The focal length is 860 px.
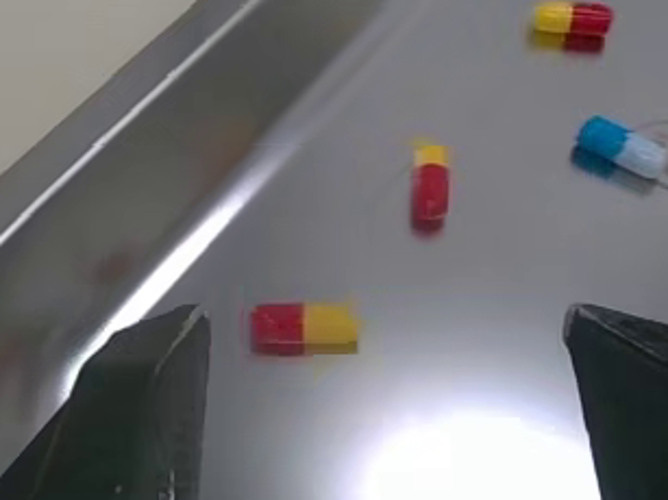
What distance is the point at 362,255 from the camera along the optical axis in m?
0.173

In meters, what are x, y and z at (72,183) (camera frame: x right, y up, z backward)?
(-0.048, 0.012, -0.156)

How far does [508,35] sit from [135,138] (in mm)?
97

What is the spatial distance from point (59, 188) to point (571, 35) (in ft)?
0.416

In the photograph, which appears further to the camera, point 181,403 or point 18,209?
point 18,209

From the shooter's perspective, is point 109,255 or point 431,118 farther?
point 431,118

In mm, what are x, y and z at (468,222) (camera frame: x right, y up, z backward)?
(28, 5, -177)

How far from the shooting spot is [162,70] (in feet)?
0.562

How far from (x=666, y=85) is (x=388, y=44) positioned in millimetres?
66

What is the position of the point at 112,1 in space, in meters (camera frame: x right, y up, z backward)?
(-0.059, 0.066, -0.225)

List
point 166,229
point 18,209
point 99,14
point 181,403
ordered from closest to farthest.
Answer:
point 181,403
point 18,209
point 166,229
point 99,14

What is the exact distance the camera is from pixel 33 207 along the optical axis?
0.152 meters

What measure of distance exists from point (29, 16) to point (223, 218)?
0.091 metres

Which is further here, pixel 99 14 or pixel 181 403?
pixel 99 14

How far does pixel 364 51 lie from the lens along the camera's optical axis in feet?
0.675

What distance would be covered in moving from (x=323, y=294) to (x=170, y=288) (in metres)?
0.030

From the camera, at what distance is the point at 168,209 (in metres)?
0.173

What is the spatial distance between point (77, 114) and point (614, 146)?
0.361ft

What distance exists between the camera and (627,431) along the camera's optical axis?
0.086 metres

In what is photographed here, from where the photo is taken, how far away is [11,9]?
0.735ft

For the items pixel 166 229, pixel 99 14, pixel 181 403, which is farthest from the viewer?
pixel 99 14

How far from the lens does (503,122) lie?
0.193m

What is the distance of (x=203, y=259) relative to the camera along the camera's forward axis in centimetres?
17.2
